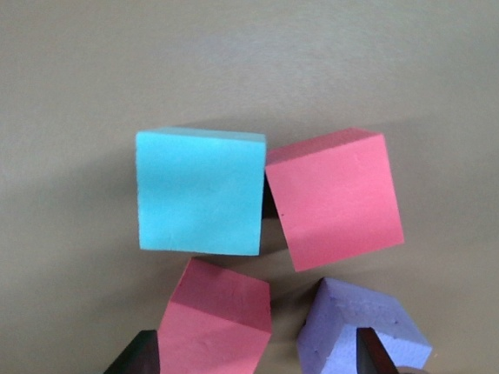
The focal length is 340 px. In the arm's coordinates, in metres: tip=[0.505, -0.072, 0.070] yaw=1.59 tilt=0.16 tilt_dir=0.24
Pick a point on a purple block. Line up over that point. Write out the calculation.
Purple block: pixel (344, 308)
Going straight down, the gripper lands at: (259, 266)
Offset right in the picture ≈ 0.051 m
Offset up in the picture ≈ -0.011 m
Picture right, in the arm's axes = (cos(yaw), sin(yaw)) = (cos(1.59), sin(1.59)) = (-0.019, 1.000)
Picture up, in the arm's axes = (-sin(yaw), cos(yaw)) = (-1.000, -0.019)
Move = offset right × picture right + offset up × picture up = 0.051 × (-0.019, 1.000) + (-0.011) × (-1.000, -0.019) = (0.010, 0.051) m
Target = tip + move = (0.505, -0.072) + (0.010, 0.051) = (0.515, -0.021) m
Distance to move = √(0.010² + 0.051²) = 0.052 m
Lined up before the move (within 0.02 m)? 0.052 ≥ 0.02, so no
